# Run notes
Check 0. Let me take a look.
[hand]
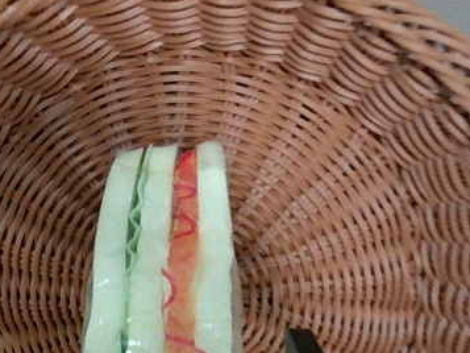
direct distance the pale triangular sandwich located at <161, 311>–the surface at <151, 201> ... 44 mm
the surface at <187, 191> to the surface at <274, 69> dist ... 74 mm
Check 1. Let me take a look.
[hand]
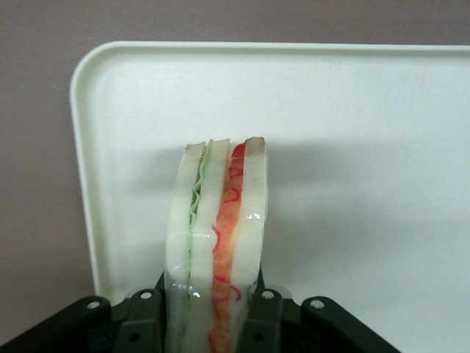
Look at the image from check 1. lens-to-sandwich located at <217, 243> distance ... 126 mm
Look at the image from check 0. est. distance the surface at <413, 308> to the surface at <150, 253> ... 140 mm
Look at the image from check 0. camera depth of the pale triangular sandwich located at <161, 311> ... 170 mm
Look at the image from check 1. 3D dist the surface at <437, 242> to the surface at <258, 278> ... 177 mm
